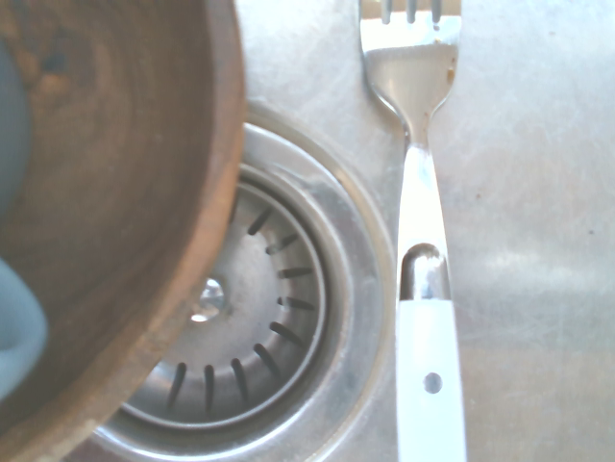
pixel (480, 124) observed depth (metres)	0.18
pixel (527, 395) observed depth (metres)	0.19
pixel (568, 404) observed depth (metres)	0.19
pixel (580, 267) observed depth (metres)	0.18
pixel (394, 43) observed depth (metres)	0.17
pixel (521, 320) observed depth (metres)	0.18
